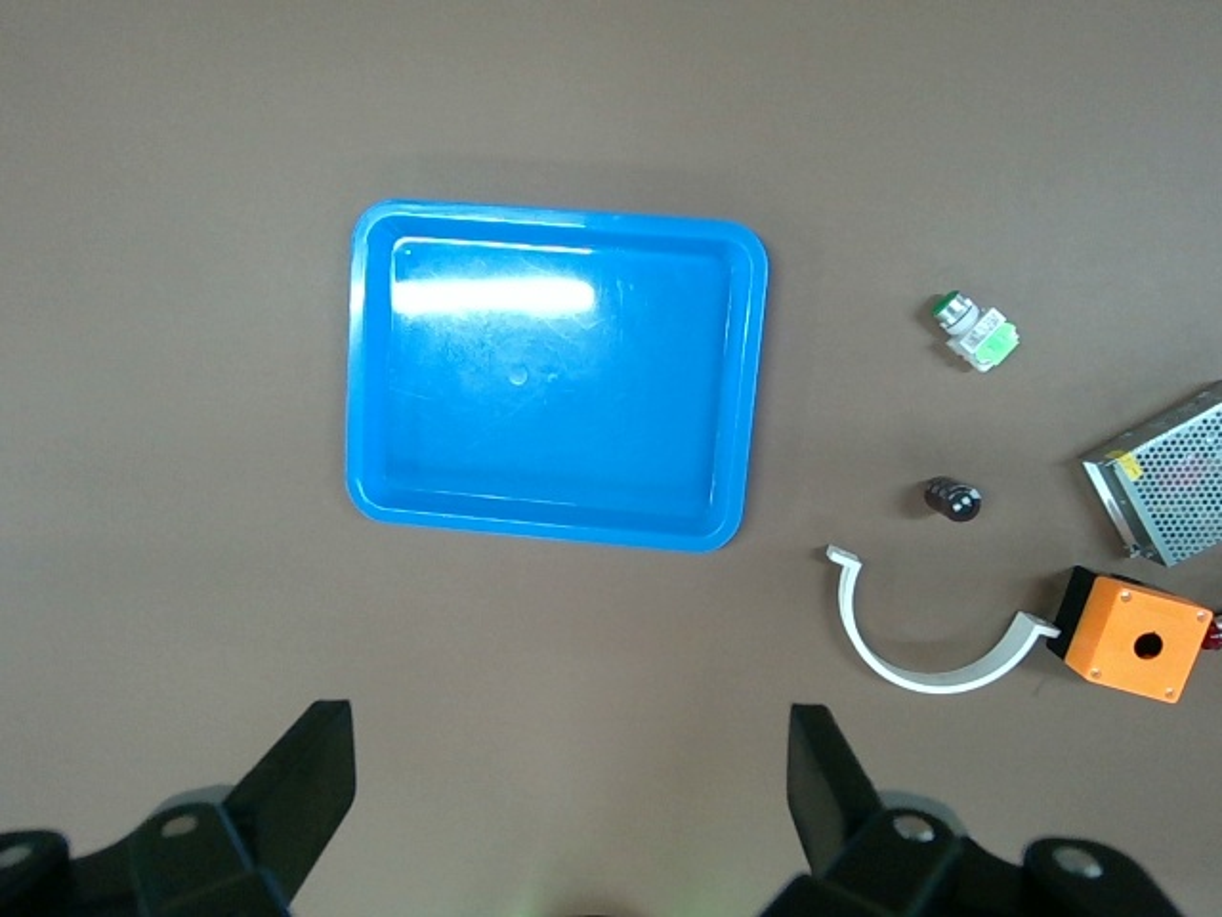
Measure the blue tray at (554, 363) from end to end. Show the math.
Real span ≈ 33.1 cm
Opposite edges: (350, 360), (754, 389)
Span in the image = √((754 - 350)² + (389 - 360)²) = 405 px
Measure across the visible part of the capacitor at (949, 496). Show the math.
Real span ≈ 4.4 cm
Opposite edges: (927, 485), (978, 511)
Span in the image = √((978 - 927)² + (511 - 485)²) = 57 px
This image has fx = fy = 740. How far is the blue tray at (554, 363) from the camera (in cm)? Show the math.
Depth = focal length × real span / span in the image = 740 × 33.1 / 405 = 60.5 cm
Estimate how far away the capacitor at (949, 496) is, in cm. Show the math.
Depth = focal length × real span / span in the image = 740 × 4.4 / 57 = 57.1 cm
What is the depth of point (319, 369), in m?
0.639
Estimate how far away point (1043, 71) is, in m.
0.562
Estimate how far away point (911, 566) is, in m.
0.630
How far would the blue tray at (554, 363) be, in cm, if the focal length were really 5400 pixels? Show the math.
Depth = focal length × real span / span in the image = 5400 × 33.1 / 405 = 441.3 cm
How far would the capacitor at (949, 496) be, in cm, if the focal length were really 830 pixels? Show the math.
Depth = focal length × real span / span in the image = 830 × 4.4 / 57 = 64.1 cm
